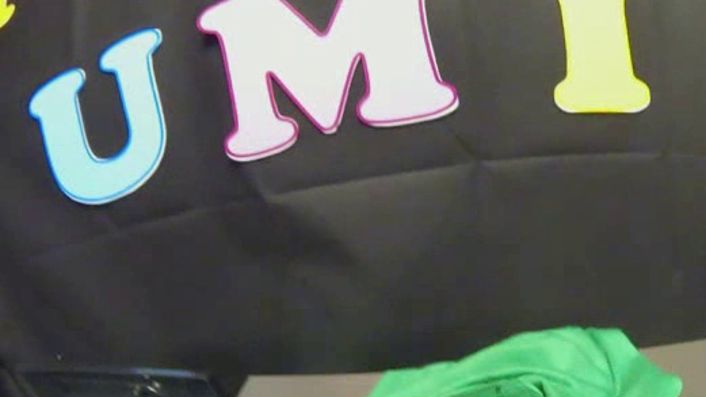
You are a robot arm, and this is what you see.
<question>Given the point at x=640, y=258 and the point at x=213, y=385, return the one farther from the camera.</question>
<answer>the point at x=640, y=258</answer>
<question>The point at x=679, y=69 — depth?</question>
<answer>about 557 mm</answer>
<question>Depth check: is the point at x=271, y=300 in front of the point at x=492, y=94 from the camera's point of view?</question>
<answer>no</answer>
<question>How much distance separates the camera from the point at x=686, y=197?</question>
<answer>about 610 mm</answer>
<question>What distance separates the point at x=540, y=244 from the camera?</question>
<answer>about 687 mm</answer>
